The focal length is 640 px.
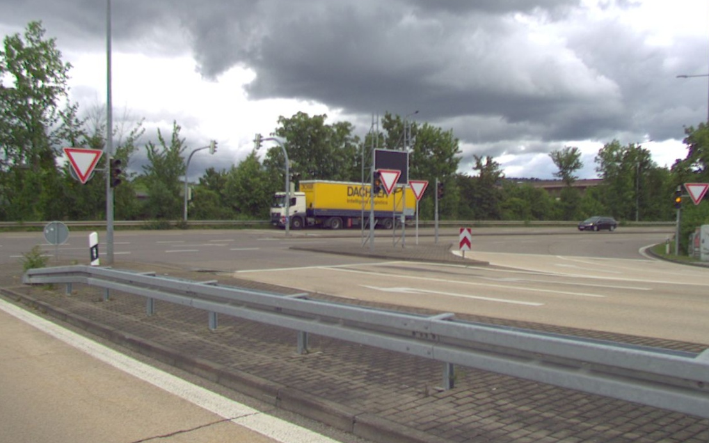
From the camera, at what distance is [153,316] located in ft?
30.5

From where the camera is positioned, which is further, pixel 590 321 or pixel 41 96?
pixel 41 96

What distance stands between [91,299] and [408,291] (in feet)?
20.8

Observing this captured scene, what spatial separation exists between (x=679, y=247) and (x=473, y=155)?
35057 mm

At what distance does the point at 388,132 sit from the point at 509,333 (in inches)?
2282

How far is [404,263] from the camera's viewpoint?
74.3ft

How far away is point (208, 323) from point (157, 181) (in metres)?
44.7

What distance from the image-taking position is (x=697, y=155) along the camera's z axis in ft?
115

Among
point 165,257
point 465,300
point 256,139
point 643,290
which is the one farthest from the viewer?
point 256,139

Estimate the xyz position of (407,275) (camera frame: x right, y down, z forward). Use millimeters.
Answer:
(1453, 1447, 17475)

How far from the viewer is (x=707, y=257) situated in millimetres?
29215

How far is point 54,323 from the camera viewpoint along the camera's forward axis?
955 cm

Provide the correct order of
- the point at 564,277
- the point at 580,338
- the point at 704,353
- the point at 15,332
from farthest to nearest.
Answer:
the point at 564,277, the point at 15,332, the point at 580,338, the point at 704,353

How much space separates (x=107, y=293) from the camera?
11123 millimetres

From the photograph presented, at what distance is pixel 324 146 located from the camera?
58.2 m

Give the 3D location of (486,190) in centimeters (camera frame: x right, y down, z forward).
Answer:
(1467, -337, 7169)

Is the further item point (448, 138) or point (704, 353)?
point (448, 138)

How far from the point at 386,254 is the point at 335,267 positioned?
218 inches

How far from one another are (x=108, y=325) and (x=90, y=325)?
0.33 metres

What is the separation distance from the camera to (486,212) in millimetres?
72425

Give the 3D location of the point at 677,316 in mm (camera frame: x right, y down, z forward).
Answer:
(4758, 1365, 9532)

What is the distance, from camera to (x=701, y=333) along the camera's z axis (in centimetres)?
807
